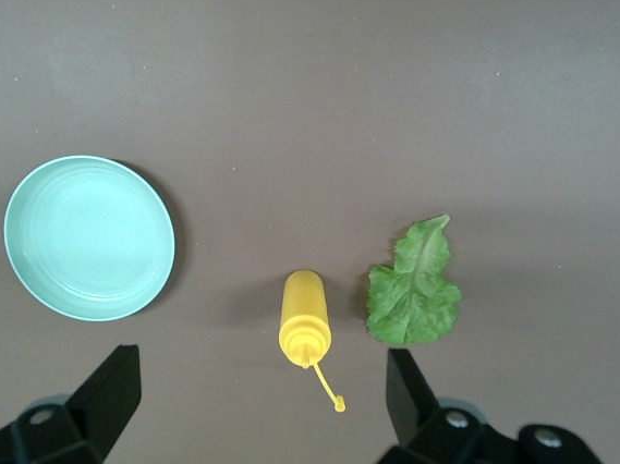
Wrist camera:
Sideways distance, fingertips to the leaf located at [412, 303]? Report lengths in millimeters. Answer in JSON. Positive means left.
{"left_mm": -155}
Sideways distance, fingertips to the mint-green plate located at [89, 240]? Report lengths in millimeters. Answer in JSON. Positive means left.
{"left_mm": 233}
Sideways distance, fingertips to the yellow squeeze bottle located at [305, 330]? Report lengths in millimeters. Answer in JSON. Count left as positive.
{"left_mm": -22}
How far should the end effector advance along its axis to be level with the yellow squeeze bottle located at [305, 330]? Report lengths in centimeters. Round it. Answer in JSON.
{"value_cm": 20}
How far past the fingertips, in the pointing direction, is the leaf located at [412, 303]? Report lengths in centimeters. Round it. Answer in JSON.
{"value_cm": 33}
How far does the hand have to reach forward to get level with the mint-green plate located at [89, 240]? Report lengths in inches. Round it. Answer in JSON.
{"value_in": 14}
